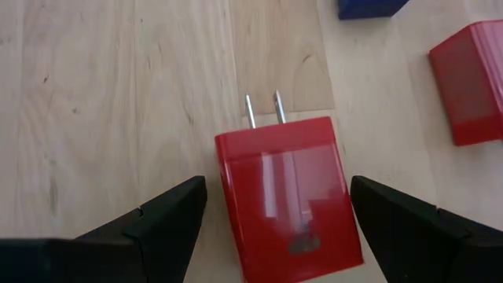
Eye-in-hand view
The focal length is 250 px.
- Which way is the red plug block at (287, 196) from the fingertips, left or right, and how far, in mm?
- 1 mm to the right, roughly.
